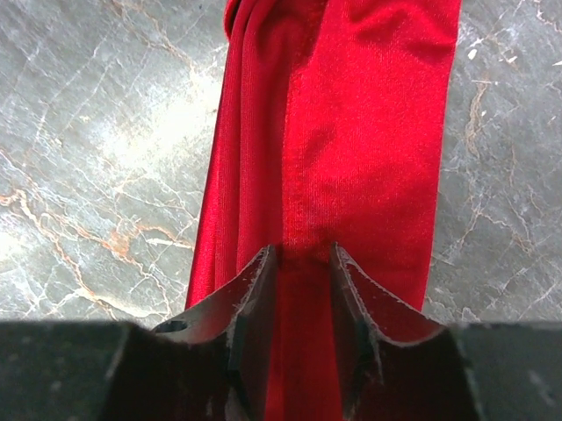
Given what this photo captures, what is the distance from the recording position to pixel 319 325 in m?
0.159

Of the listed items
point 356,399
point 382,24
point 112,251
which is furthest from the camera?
point 112,251

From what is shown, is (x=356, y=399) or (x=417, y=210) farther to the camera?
(x=417, y=210)

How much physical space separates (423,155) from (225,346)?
119 millimetres

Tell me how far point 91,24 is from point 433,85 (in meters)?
0.137

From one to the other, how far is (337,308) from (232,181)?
6.8 cm

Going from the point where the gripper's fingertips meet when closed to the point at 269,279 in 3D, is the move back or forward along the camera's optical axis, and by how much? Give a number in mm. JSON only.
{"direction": "back", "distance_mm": 31}

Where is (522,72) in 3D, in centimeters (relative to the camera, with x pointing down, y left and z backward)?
(-5.5, -9.5, -14.3)

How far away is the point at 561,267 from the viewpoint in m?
0.152

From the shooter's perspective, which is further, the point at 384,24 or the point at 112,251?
the point at 112,251

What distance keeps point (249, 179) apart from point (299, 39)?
2.29 inches

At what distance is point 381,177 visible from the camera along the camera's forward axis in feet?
0.495

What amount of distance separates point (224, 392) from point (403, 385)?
29 millimetres

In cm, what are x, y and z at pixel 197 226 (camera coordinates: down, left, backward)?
(0.7, 3.5, -16.2)

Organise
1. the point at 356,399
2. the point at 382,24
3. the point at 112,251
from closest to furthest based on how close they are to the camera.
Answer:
the point at 356,399 → the point at 382,24 → the point at 112,251

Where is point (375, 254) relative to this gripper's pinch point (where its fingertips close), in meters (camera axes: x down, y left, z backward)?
(0.001, -0.031, -0.007)

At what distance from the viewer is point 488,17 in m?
0.141

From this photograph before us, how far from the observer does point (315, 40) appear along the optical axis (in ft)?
0.479

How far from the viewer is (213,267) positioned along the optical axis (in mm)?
160

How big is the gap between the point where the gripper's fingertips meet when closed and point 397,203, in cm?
4.4

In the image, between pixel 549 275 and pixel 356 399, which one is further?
pixel 549 275

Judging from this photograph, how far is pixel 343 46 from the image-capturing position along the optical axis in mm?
145

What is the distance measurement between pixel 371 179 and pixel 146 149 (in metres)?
0.093

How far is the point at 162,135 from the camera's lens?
0.518 feet

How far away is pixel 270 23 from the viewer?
14.7cm

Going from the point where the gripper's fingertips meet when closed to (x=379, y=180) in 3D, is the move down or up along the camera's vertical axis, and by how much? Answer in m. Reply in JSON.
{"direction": "up", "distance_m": 0.029}

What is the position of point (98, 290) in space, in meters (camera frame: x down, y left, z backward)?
(0.035, 0.079, -0.170)
